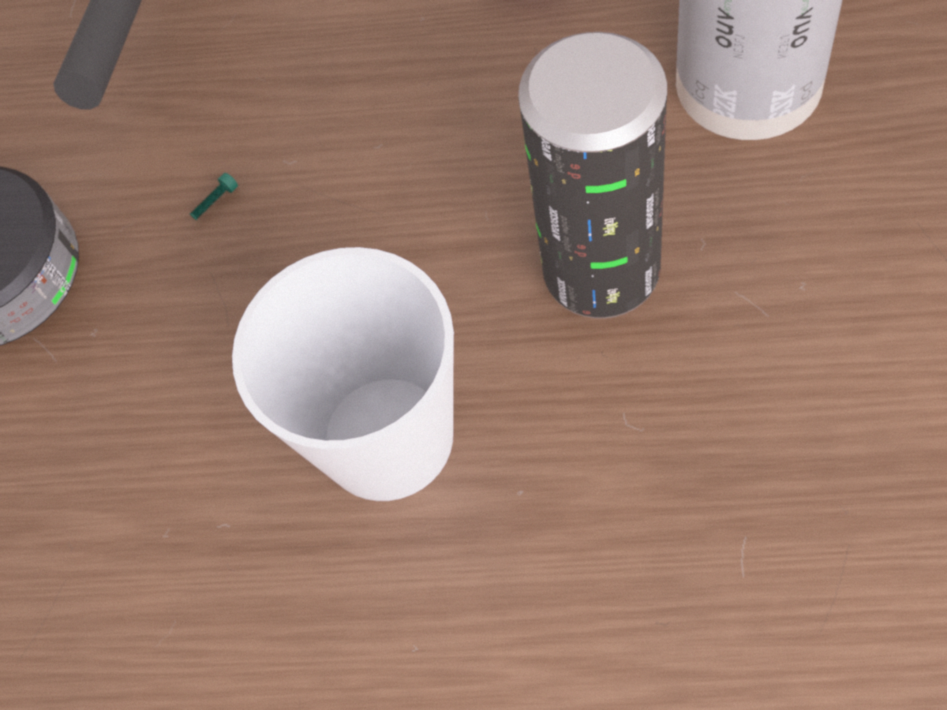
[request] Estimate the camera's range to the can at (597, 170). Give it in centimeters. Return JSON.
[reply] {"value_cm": 43.6}
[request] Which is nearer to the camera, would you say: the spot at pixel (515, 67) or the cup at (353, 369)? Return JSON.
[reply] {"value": "cup at (353, 369)"}
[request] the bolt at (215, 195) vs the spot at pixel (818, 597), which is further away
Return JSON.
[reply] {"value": "bolt at (215, 195)"}
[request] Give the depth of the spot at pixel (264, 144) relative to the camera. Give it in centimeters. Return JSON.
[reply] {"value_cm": 60.8}
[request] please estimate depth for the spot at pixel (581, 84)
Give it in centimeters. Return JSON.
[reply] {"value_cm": 43.4}
